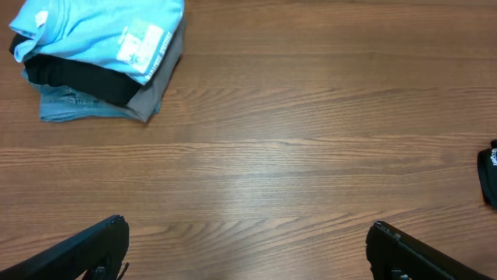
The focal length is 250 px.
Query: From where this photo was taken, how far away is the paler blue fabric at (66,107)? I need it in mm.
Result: 492 millimeters
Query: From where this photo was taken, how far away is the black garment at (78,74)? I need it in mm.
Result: 430 millimeters
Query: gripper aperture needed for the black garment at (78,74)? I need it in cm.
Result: 4.8 centimeters
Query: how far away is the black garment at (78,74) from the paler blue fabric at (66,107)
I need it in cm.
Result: 10.4 centimeters
